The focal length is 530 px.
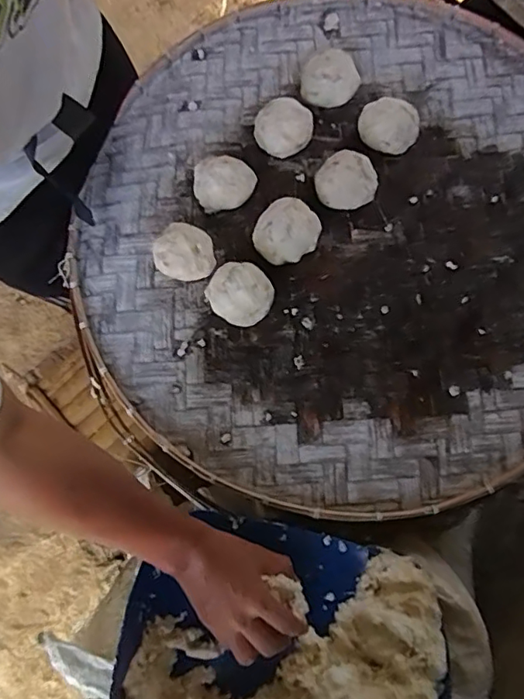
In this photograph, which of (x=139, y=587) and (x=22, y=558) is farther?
(x=22, y=558)

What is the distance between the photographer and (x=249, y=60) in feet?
2.482

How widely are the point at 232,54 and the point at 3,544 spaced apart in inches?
44.72

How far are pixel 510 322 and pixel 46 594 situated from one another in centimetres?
113.2

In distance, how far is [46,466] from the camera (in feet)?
1.305

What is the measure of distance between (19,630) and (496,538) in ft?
3.444

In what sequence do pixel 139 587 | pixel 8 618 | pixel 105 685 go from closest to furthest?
1. pixel 139 587
2. pixel 105 685
3. pixel 8 618

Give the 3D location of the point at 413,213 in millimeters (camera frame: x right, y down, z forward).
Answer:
(202, -181, 702)

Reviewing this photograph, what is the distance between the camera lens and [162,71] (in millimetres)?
756

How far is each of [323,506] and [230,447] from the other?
128 millimetres

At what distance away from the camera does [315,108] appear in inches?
28.46

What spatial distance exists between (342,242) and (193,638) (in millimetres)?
499

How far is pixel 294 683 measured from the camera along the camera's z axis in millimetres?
562

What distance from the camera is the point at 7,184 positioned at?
56.3 centimetres

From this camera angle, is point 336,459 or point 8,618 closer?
point 336,459

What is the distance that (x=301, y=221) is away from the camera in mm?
647

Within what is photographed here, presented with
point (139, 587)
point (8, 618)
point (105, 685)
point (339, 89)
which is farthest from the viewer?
point (8, 618)

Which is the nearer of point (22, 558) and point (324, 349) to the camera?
point (324, 349)

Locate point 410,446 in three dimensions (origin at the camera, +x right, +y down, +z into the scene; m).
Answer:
(0.175, 0.115, 0.623)

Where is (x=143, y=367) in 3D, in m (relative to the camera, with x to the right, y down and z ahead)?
(-0.146, 0.022, 0.651)

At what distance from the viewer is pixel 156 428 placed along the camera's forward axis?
0.633 meters

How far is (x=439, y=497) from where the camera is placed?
0.612m

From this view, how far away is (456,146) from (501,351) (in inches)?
11.49
